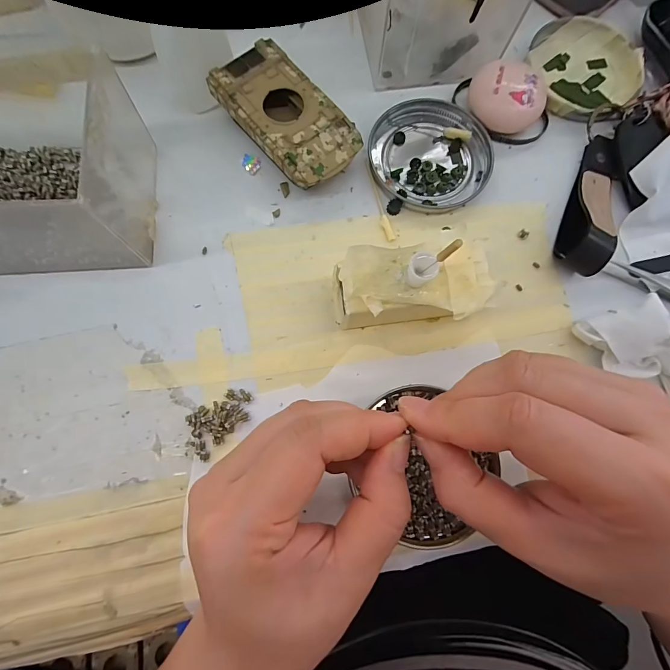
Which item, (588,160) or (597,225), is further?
(588,160)

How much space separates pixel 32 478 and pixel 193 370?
98mm

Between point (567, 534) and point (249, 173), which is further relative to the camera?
point (249, 173)

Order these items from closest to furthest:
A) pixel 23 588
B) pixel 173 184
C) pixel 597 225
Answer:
pixel 23 588, pixel 597 225, pixel 173 184

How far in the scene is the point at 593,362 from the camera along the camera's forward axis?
8.46 inches

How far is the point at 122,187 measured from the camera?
22.9 cm

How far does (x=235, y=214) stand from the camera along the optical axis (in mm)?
233

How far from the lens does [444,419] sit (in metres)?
0.131

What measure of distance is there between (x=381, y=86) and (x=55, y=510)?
0.323 metres

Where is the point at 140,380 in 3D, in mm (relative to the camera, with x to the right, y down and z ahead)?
(-109, 26, 208)

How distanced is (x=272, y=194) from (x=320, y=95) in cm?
6.5

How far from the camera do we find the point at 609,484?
0.105 meters

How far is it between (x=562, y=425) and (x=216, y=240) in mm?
203

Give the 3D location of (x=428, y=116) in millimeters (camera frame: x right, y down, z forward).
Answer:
(63, -149, 253)

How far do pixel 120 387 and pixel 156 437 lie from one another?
0.035 meters

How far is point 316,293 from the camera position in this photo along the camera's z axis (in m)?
0.223

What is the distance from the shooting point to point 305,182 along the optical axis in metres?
0.218

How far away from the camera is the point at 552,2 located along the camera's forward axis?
10.85 inches

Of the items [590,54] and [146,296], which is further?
[590,54]

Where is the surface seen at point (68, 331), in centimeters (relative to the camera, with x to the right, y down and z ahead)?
(-15.2, -0.2, 21.2)

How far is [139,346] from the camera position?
21.3cm

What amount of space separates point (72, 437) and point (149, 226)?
0.411 feet

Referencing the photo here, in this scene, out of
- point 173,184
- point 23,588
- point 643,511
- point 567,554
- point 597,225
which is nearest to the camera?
point 643,511
